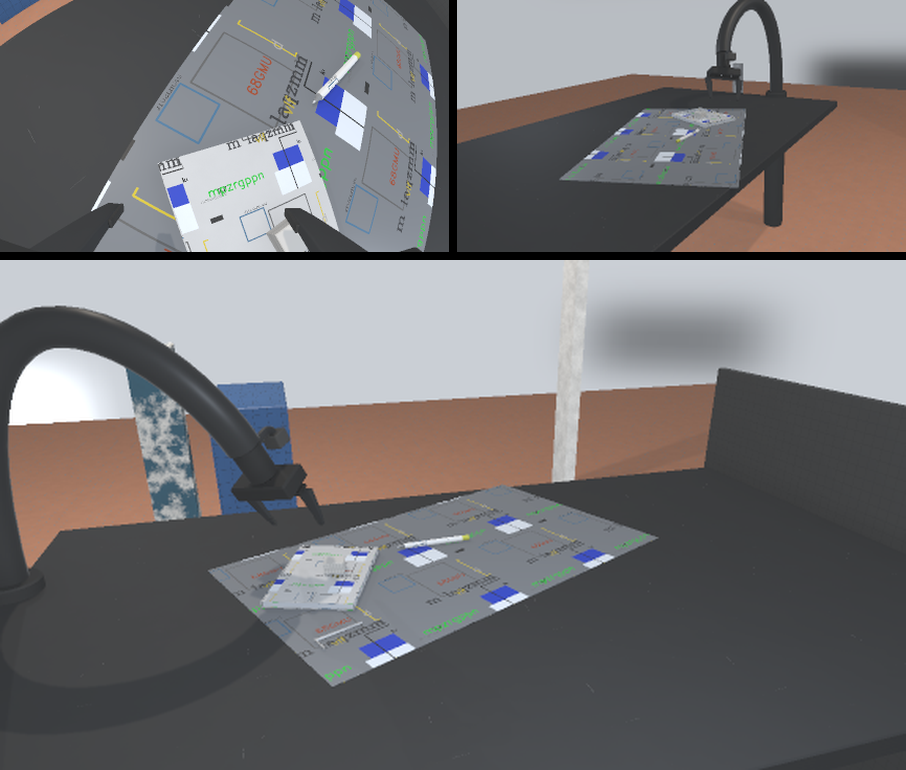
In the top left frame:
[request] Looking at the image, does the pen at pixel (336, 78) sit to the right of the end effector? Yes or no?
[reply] Yes
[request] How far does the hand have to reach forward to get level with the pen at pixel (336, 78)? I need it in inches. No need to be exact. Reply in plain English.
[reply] In the pointing direction, the distance still to close between the jaws and the pen at pixel (336, 78) is 6 in.
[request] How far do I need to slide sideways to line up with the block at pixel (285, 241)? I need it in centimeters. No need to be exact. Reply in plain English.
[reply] Laterally, the block at pixel (285, 241) lies away from the gripper tips by 6 cm to the right.
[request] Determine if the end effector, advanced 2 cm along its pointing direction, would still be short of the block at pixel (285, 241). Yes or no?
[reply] Yes
